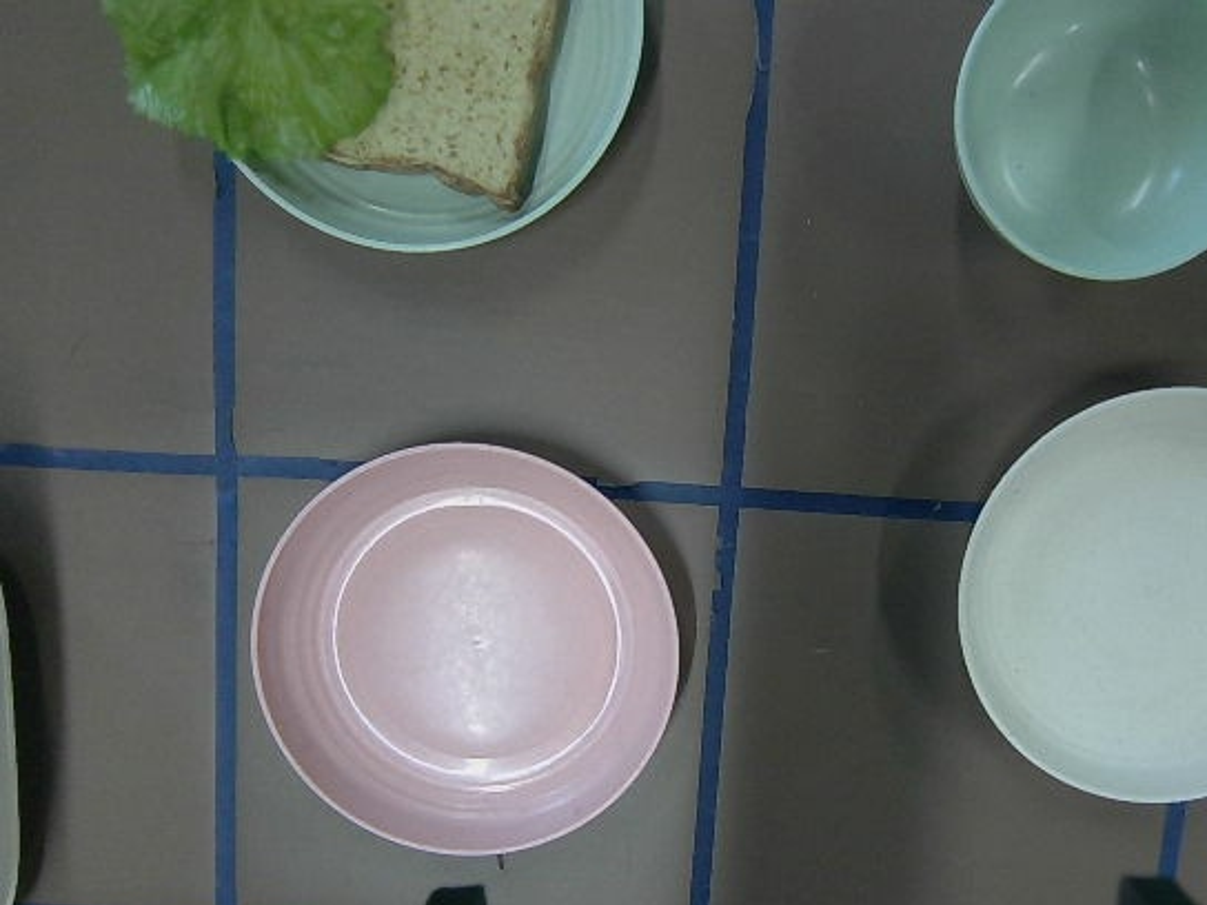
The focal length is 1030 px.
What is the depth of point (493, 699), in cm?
51.6
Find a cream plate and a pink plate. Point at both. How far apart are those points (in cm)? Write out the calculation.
Cream plate: pixel (1170, 575), depth: about 50.5 cm
Pink plate: pixel (467, 666), depth: about 51.3 cm
Offset across the image: about 35.0 cm
Depth offset = 51.3 - 50.5 = 0.8 cm
Distance = sqrt(offset across the image^2 + depth offset^2) = sqrt(35.0^2 + 0.8^2) = 35.0 cm
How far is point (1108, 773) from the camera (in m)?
0.508
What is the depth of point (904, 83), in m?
0.473
